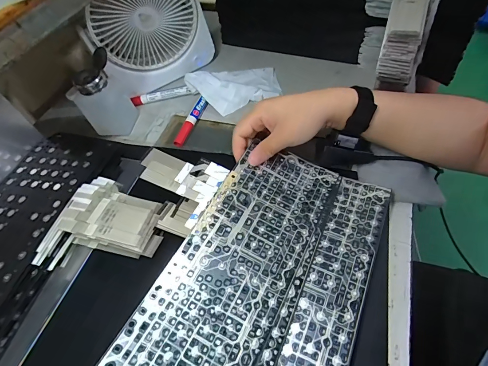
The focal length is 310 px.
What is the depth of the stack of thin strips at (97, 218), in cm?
36.8
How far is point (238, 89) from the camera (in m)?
0.517
